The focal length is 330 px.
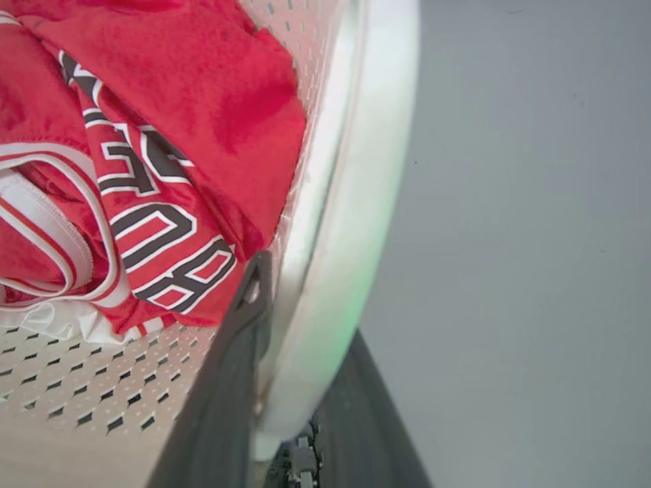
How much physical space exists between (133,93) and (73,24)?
48 mm

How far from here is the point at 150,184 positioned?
155 millimetres

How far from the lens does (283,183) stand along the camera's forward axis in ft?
0.575

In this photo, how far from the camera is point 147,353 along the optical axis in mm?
181

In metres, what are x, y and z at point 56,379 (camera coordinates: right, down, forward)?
(-0.142, 0.072, 0.159)

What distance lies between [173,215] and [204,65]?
7.8 cm

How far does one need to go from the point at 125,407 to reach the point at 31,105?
16.6 cm

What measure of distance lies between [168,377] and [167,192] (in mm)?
100

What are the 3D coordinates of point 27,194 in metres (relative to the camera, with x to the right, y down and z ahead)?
(-0.159, -0.027, 0.158)

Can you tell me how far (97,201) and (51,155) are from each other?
0.034 metres

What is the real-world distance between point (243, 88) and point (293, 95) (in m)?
0.032

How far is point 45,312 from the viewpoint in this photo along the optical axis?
17.4cm

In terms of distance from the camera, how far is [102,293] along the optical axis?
0.568ft

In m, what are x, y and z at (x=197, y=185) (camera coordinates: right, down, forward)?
(-0.064, -0.030, 0.161)

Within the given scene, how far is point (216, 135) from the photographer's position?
16.0 centimetres

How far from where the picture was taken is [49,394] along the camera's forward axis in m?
0.154

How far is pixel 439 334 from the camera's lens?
1.150ft

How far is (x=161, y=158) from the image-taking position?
154 mm
